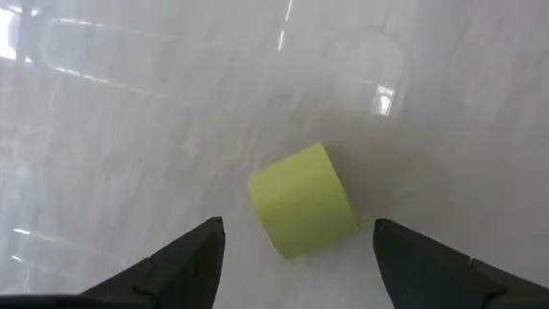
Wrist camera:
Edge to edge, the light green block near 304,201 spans 3.2 cm.
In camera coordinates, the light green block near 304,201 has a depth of 11.2 cm.
